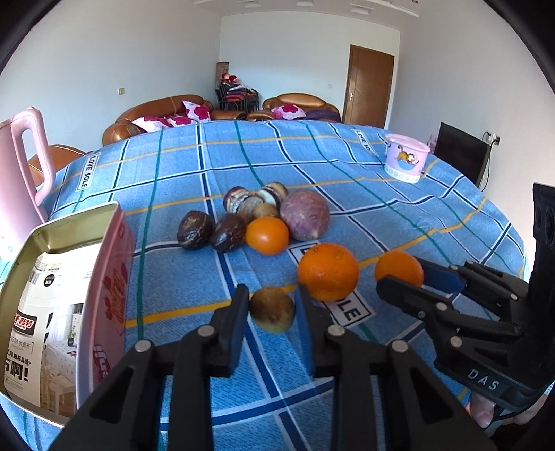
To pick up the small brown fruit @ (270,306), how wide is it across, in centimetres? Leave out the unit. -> 3
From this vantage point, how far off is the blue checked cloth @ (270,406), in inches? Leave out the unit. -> 4
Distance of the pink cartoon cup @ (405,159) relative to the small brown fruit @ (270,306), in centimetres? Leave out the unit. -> 40
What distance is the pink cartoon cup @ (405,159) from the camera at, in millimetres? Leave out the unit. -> 340
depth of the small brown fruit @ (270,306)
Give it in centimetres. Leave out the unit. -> 11
